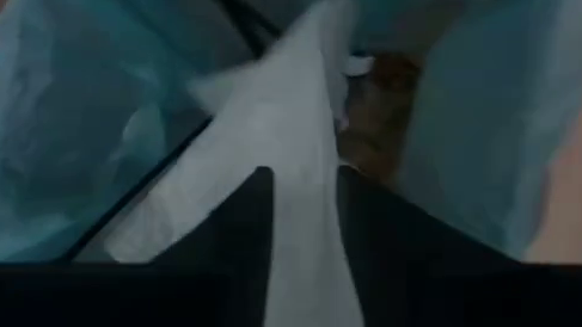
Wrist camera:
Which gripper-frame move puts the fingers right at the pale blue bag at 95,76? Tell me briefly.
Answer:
Estimate: 3.5 inches left, 0.5 inches up and 2.7 inches forward.
